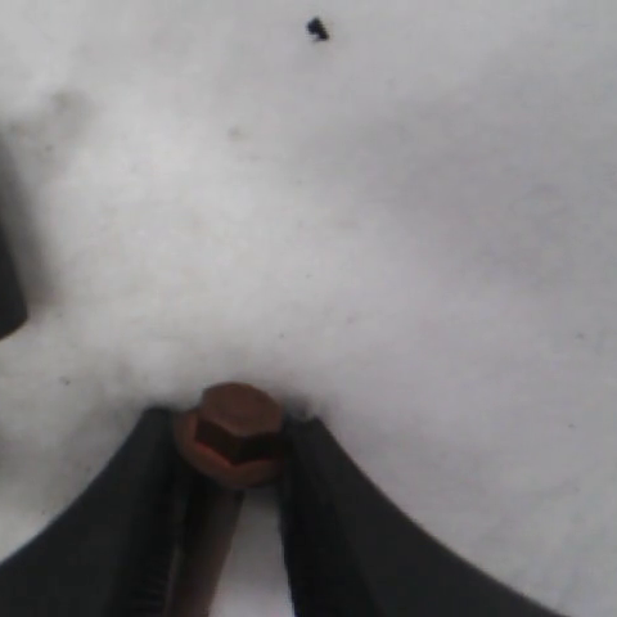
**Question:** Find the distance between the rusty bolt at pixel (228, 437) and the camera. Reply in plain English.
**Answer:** The distance between the lens and the rusty bolt at pixel (228, 437) is 10 centimeters.

